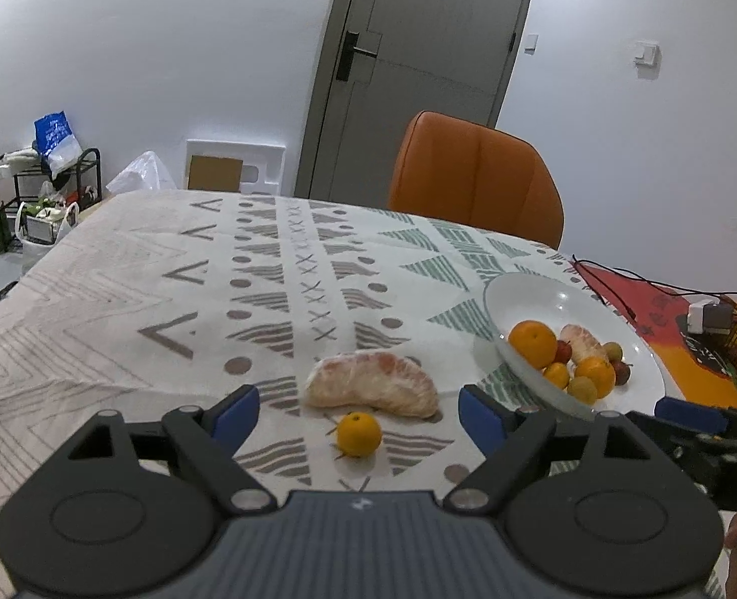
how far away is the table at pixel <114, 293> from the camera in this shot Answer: 253 millimeters.
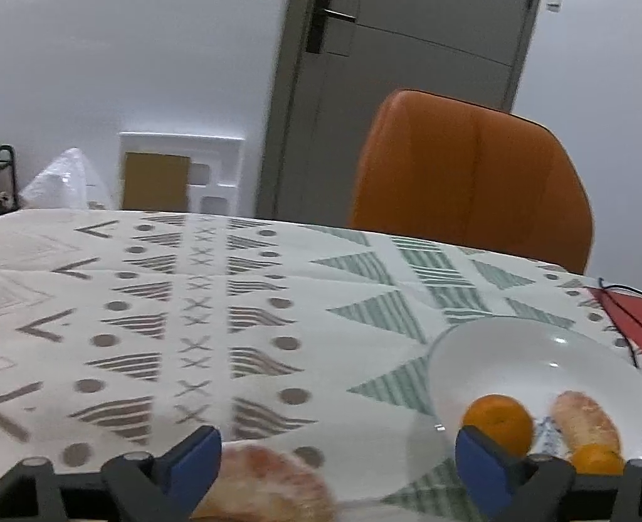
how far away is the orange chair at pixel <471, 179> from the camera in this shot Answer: 774 millimeters.
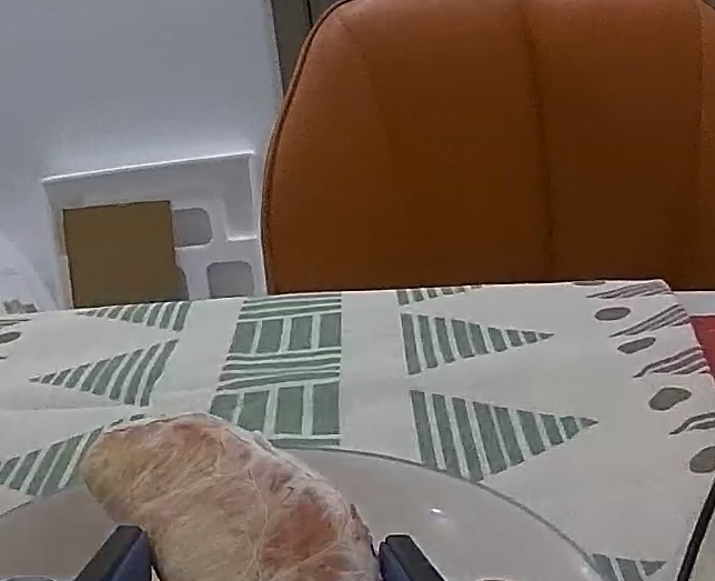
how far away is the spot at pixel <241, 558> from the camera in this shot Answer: 122 millimeters.
